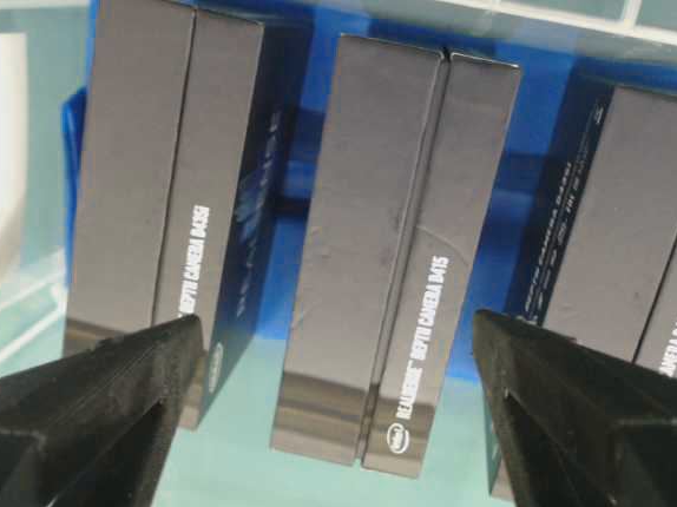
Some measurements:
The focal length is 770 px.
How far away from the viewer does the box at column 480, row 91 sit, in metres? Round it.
0.22 metres

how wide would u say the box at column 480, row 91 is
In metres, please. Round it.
0.02 metres

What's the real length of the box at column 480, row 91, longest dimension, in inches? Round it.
6 inches

